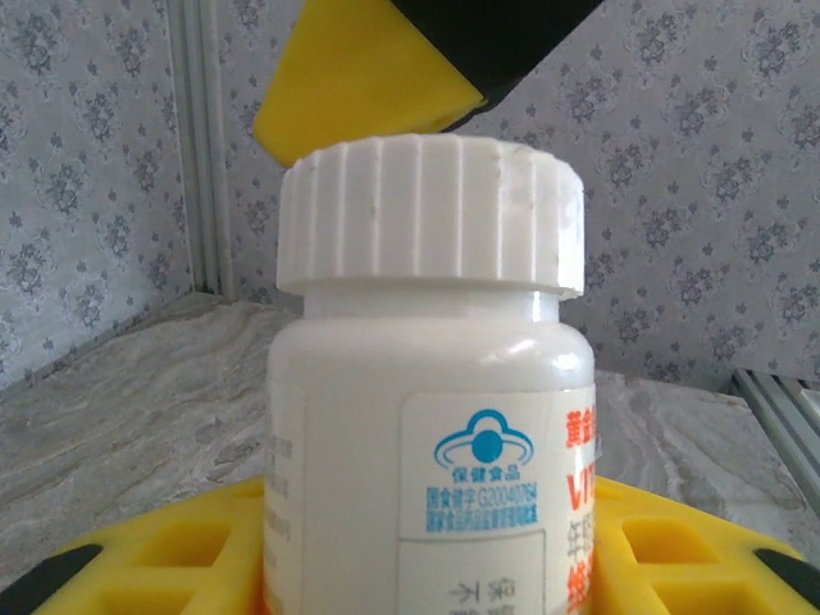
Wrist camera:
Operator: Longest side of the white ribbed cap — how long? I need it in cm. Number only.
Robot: 3.7
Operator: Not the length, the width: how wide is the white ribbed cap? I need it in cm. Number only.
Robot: 1.5
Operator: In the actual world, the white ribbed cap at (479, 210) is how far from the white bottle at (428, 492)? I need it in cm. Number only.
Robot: 2.8
